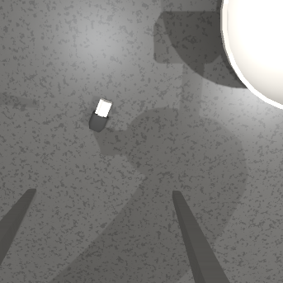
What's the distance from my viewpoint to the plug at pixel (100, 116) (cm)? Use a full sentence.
The z-distance from the camera to the plug at pixel (100, 116) is 22.1 centimeters.
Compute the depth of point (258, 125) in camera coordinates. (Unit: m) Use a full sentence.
Point (258, 125) has a depth from the camera of 0.245 meters.
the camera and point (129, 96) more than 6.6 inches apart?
yep
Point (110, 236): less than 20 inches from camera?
yep
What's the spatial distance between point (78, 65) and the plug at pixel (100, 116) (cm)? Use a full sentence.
In the real scene, point (78, 65) and the plug at pixel (100, 116) are separated by 5.2 centimeters, point to point.
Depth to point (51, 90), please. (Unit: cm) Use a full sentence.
Along the camera's viewing axis, point (51, 90) is 22.0 centimeters out.
